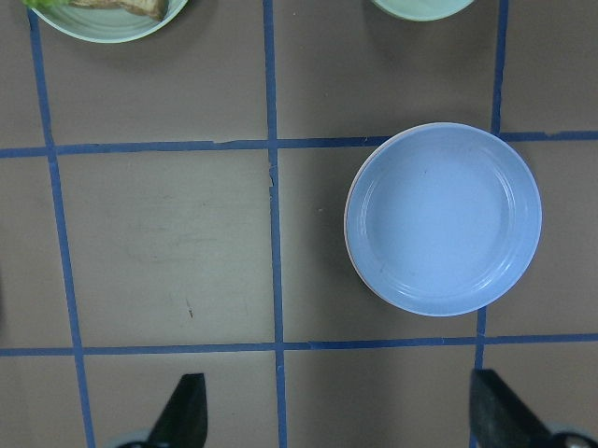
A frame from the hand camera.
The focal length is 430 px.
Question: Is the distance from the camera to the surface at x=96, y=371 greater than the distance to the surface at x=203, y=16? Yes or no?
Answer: Yes.

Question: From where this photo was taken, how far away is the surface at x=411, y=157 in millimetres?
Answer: The surface at x=411, y=157 sits about 468 millimeters away.

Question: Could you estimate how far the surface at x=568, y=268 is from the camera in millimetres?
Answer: 509 millimeters or so.

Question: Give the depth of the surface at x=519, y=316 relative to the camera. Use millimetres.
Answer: About 520 millimeters from the camera.

